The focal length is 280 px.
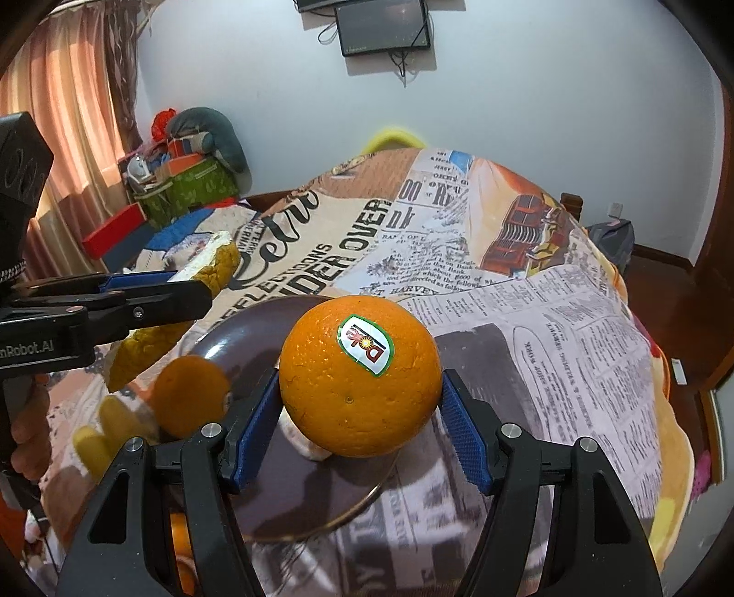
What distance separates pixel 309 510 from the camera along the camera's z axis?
0.124 metres

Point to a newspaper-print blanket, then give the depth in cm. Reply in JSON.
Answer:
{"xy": [528, 294], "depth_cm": 23.8}

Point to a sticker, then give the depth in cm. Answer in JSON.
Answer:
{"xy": [366, 346], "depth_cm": 9.0}

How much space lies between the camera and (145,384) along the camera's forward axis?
0.206 m

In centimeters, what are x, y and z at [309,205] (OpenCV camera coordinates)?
(-8.3, -16.8, 45.8)

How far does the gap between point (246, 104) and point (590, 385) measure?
1756 millimetres

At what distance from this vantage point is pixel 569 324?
7.79 inches

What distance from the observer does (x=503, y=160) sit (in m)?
1.101

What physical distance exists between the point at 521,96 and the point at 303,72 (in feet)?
3.389

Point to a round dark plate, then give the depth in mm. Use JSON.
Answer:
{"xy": [257, 331], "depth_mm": 230}

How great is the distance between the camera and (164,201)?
1.237 meters

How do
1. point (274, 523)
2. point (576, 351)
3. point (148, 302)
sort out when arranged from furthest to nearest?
point (576, 351)
point (274, 523)
point (148, 302)

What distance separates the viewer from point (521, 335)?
0.649 feet

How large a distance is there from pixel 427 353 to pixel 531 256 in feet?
0.871

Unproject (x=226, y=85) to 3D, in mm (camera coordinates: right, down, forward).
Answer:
(-749, -1243, 1119)

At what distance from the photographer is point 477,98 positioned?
936 mm

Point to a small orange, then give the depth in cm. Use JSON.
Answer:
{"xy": [193, 397], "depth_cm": 15.2}

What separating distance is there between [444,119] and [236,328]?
1296 mm

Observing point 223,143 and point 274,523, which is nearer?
point 274,523

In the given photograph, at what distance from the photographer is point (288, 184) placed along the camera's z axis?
151.1cm

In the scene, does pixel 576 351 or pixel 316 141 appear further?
pixel 316 141
